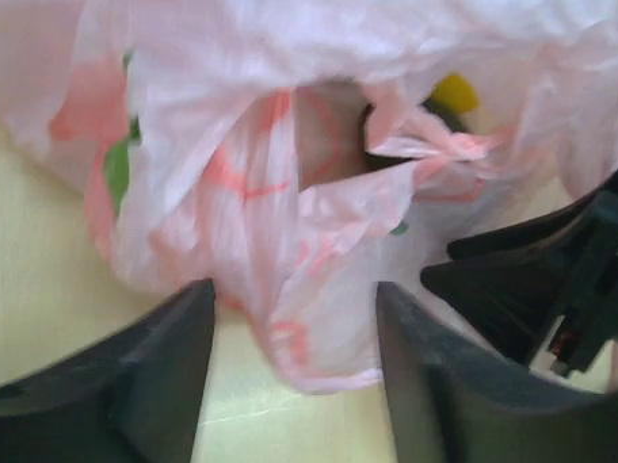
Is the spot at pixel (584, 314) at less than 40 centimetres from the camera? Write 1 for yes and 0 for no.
1
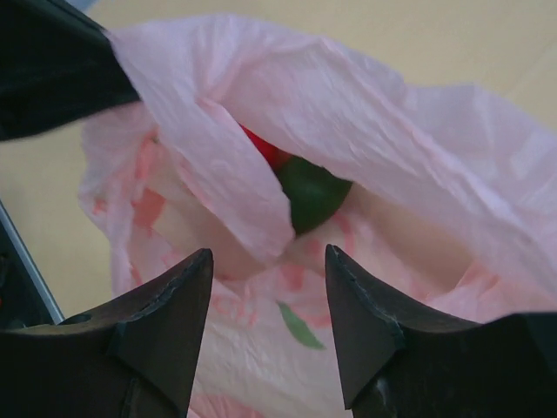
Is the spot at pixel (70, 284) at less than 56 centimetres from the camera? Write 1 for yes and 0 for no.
1
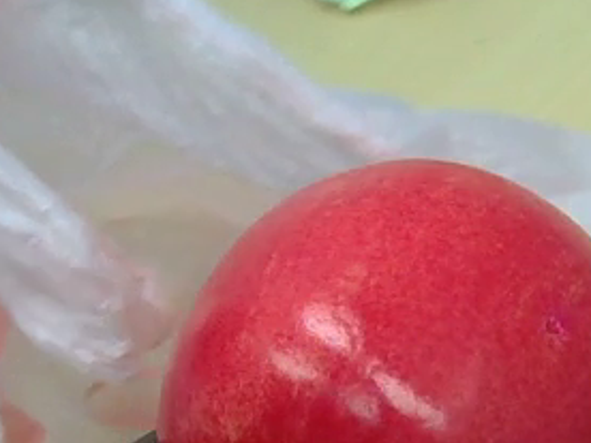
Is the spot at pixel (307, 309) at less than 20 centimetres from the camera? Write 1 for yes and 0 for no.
1
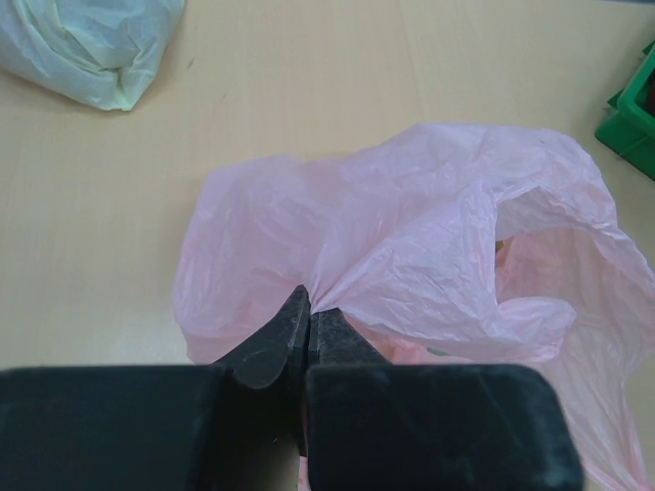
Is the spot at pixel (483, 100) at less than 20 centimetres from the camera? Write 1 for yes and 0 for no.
0
